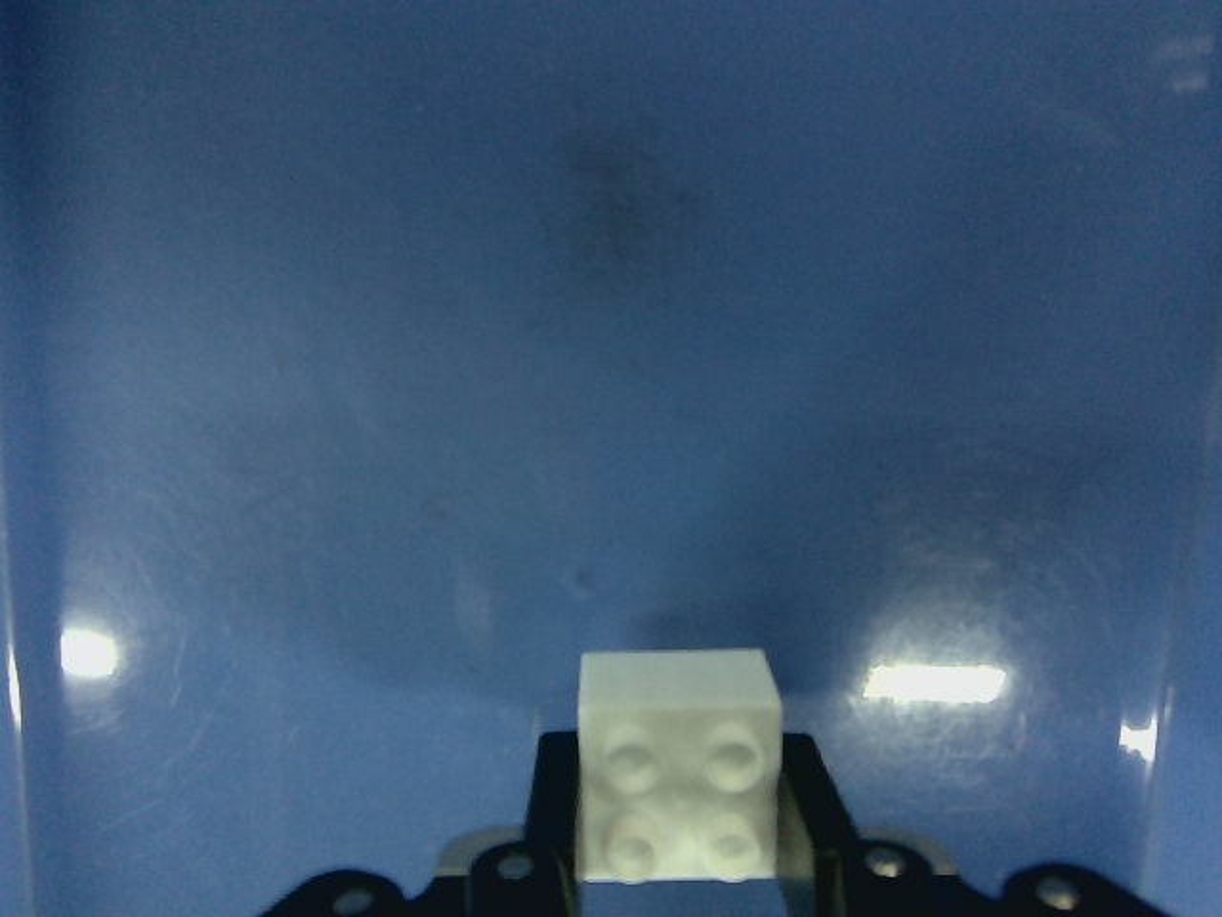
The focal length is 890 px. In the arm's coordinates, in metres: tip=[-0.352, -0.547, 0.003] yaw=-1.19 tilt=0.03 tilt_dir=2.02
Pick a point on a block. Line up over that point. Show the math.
Block: at (676, 726)
Going straight down, the gripper lands at: (684, 779)
Error right in the image ≈ -0.001 m
Error up in the image ≈ 0.019 m
Image right, in the arm's axes = (cos(yaw), sin(yaw)) = (cos(-1.19), sin(-1.19)) = (0.372, -0.928)
Image up, in the arm's axes = (-sin(yaw), cos(yaw)) = (0.928, 0.372)
Move = error right * image right + error up * image up = -0.001 * (0.372, -0.928) + 0.019 * (0.928, 0.372) = (0.017, 0.008) m
Goal = tip + move = (-0.352, -0.547) + (0.017, 0.008) = (-0.335, -0.539) m
Length of the move = sqrt(0.017^2 + 0.008^2) = 0.019 m
Lined up already (within 0.02 m)? 0.019 < 0.02, so yes
